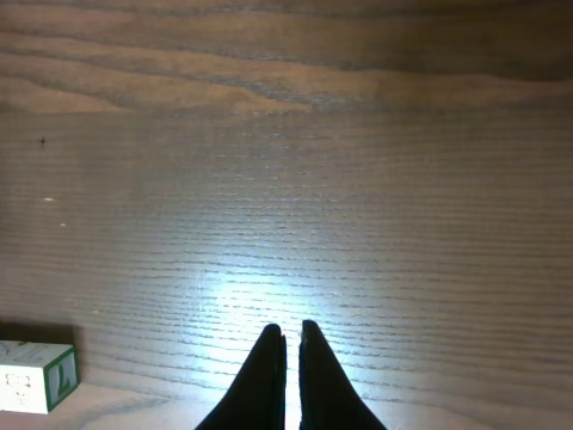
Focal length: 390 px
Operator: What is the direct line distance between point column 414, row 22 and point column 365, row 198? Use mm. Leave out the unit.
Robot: 93
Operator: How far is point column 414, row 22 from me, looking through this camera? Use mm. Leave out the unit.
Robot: 195
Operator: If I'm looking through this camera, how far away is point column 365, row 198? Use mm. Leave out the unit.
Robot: 211
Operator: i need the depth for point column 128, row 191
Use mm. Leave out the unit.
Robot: 228
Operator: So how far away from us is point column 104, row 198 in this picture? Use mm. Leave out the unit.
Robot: 231
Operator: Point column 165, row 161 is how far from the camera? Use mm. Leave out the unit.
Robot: 222
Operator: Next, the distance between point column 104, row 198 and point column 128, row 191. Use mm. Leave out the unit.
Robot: 16
